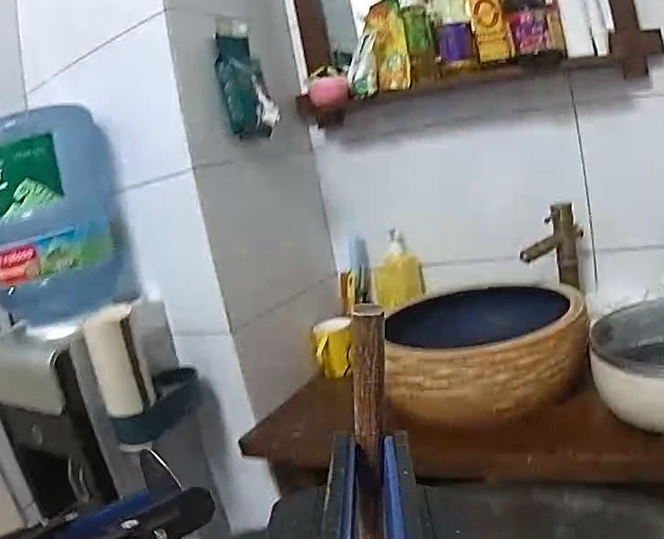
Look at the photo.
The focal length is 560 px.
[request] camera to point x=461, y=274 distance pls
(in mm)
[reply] 1193 mm from the camera.
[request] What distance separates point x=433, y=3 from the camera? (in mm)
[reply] Roughly 1007 mm from the viewpoint.
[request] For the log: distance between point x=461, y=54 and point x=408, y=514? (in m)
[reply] About 1.030 m.
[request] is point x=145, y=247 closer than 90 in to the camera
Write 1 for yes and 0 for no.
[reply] 1
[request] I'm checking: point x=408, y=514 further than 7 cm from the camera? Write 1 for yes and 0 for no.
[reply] 1
